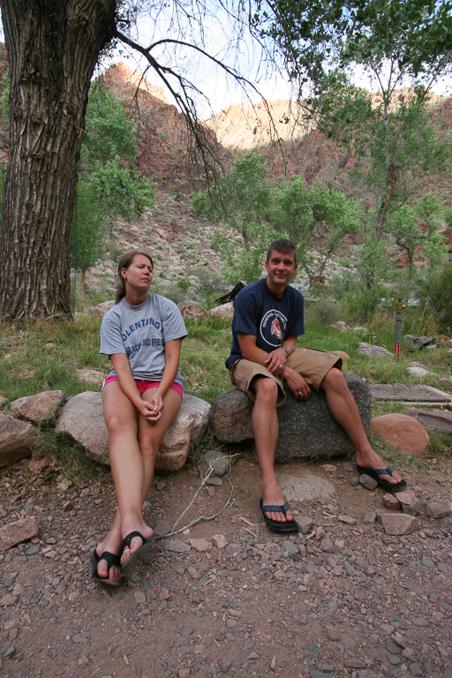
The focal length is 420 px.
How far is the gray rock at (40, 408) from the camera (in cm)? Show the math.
Edge pixels: (10, 410), (64, 395)
Real span: about 35.1 cm
Span in pixels = sqrt((64 - 10)^2 + (410 - 395)^2) = 56 px
Depth = focal length * real span / span in pixels = 420 * 35.1 / 56 = 263.2 cm
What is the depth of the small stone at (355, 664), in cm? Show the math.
Edge pixels: (343, 662), (366, 665)
Real span: about 7.3 cm
Span in pixels = sqrt((366 - 343)^2 + (665 - 662)^2) = 23 px
Depth = focal length * real span / span in pixels = 420 * 7.3 / 23 = 133.3 cm
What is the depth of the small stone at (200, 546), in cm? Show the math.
Edge pixels: (189, 544), (212, 544)
Real span: about 10.9 cm
Span in pixels = 212 - 189 = 23 px
Depth = focal length * real span / span in pixels = 420 * 10.9 / 23 = 199.0 cm
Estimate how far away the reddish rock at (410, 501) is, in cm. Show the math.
Edge pixels: (404, 490), (415, 516)
Real span: about 15.3 cm
Span in pixels = sqrt((415 - 404)^2 + (516 - 490)^2) = 28 px
Depth = focal length * real span / span in pixels = 420 * 15.3 / 28 = 229.5 cm
